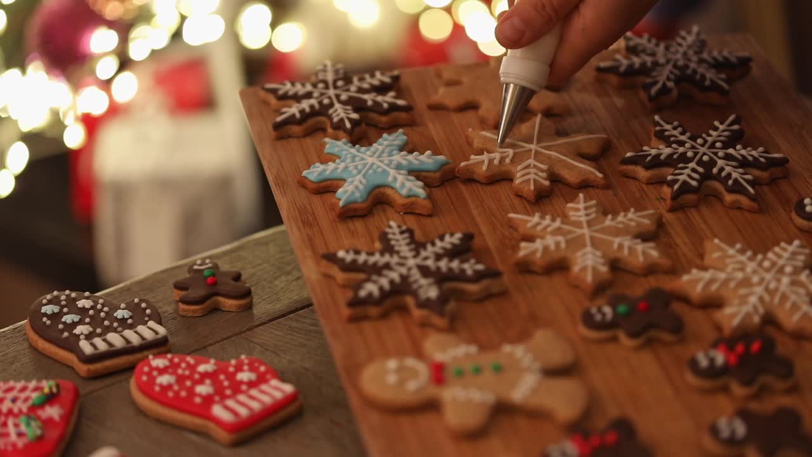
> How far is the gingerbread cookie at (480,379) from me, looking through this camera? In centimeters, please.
59 cm.
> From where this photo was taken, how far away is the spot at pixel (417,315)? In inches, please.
25 in.
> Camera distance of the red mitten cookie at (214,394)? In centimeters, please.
65 cm.
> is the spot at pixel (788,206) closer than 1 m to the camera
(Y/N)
Y.
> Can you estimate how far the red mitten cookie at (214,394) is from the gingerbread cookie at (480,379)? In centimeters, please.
14 cm.
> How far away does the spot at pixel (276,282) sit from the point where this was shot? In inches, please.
31 in.
